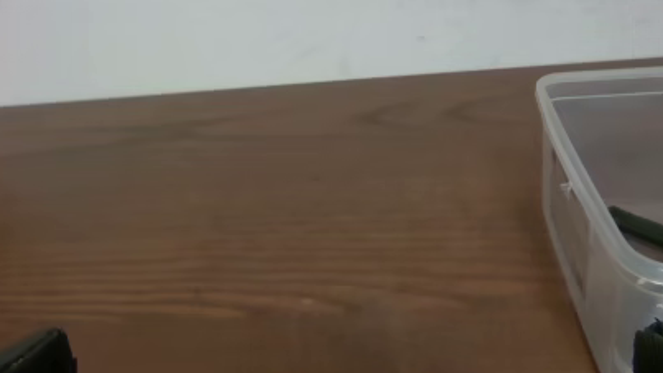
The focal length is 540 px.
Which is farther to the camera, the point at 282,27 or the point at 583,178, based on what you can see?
the point at 282,27

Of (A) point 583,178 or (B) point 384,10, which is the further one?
(B) point 384,10

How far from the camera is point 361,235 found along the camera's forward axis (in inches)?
15.15

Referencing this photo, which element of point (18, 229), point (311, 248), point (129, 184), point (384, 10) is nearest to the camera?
point (311, 248)

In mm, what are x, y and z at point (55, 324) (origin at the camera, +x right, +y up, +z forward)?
(-173, -87, 354)

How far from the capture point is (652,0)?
21.08 inches

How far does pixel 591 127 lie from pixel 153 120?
442 mm

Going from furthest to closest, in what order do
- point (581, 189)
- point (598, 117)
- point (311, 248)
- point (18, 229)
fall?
point (18, 229)
point (311, 248)
point (598, 117)
point (581, 189)

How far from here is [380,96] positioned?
0.57 m

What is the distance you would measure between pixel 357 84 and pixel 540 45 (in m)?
0.21

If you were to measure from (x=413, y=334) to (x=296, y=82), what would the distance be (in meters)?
0.39

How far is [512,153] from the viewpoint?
1.469ft

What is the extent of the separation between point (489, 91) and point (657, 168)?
217 mm

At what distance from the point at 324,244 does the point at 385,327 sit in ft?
0.29

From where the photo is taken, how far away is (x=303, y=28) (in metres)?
0.59

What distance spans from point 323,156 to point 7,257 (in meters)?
0.26

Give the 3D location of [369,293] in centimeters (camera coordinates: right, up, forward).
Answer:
(2.5, -6.7, 33.8)

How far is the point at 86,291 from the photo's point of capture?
14.81 inches

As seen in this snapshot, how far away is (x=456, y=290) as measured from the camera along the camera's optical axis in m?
0.33

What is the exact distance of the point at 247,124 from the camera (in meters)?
0.56

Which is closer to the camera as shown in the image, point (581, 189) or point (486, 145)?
point (581, 189)

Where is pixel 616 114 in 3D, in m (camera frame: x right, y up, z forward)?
(0.189, 0.048, 0.337)

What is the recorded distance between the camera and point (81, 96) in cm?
66.4
